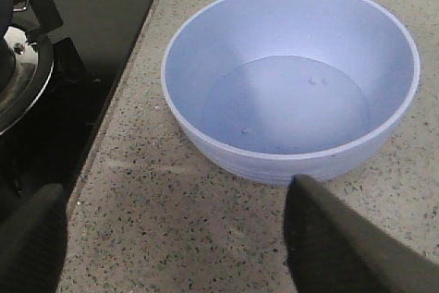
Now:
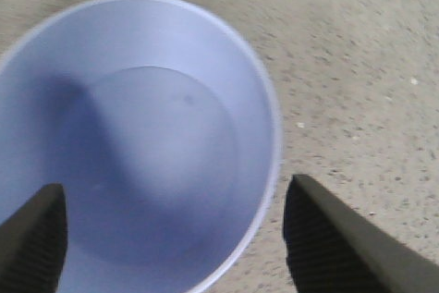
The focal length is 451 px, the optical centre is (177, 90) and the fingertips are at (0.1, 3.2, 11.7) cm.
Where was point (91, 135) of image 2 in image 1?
[243, 98]
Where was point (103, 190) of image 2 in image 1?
[251, 132]
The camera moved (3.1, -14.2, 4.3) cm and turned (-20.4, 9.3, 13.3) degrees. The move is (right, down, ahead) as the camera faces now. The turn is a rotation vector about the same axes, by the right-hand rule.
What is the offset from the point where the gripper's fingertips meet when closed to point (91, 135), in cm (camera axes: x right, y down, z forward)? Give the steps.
Same point in image 1: (243, 98)
Lens distortion: small
Without the rotation = (243, 98) rotated by (20.4, -9.3, -13.3) degrees = (152, -75)
Shift in y = -75 - 135 = -210 px
Pixels from centre = -75 - 90 = -165 px
Depth = (focal length * move down - pixels from centre * move ahead) / shift = (451 * (-14.2) - (-165) * 4.3) / (-210) = (-6404.2 - (-709.5)) / (-210) = -5694.7 / (-210) = 27.1 cm
Right of the camera = (x - centre x) * depth / focal length = (91 - 177) * 27.1 / 451 = -5.2 cm
Down from the camera = (y - centre y) * depth / focal length = (135 - 90) * 27.1 / 451 = 2.7 cm
Offset = (right, down, depth) - fingertips = (-5.2, 2.7, 27.1) - (0.1, 3.2, 11.7) = (-5.3, -0.5, 15.4) cm
Would the fingertips close on that exact spot? no
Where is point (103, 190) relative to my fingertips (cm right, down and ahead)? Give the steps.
Same point in image 1: (251, 132)
Lens distortion: small
Without the rotation = (251, 132) rotated by (20.4, -9.3, -13.3) degrees = (167, -40)
Shift in y = -40 - 190 = -230 px
Pixels from centre = -40 - 90 = -130 px
Depth = (focal length * move down - pixels from centre * move ahead) / shift = (451 * (-14.2) - (-130) * 4.3) / (-230) = (-6404.2 - (-559)) / (-230) = -5845.2 / (-230) = 25.4 cm
Right of the camera = (x - centre x) * depth / focal length = (103 - 177) * 25.4 / 451 = -4.2 cm
Down from the camera = (y - centre y) * depth / focal length = (190 - 90) * 25.4 / 451 = 5.6 cm
Offset = (right, down, depth) - fingertips = (-4.2, 5.6, 25.4) - (0.1, 3.2, 11.7) = (-4.3, 2.4, 13.7) cm
Would the fingertips close on that exact spot? no
